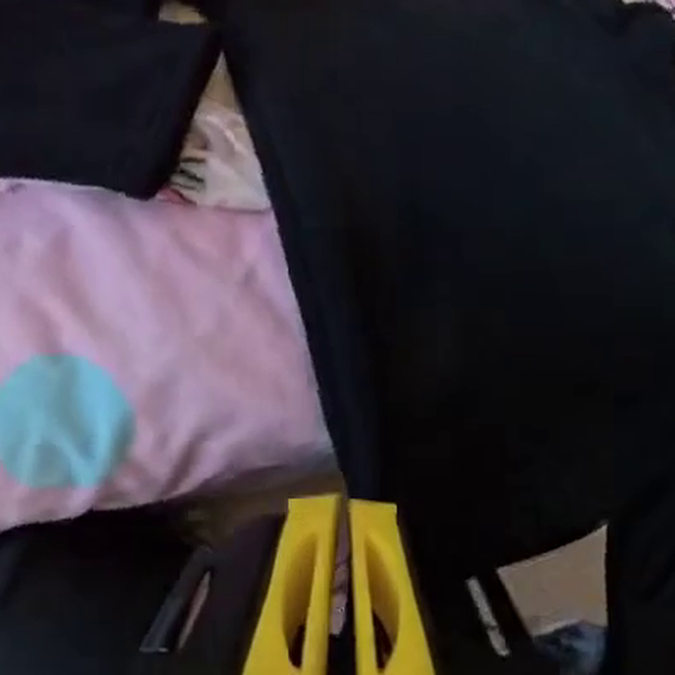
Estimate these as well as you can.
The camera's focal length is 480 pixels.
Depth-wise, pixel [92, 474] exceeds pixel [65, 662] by 0.051 m.
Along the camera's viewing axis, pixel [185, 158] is 0.266 m out.
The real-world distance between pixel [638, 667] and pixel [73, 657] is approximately 0.482 m.
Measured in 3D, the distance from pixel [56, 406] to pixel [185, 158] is 0.150 m.
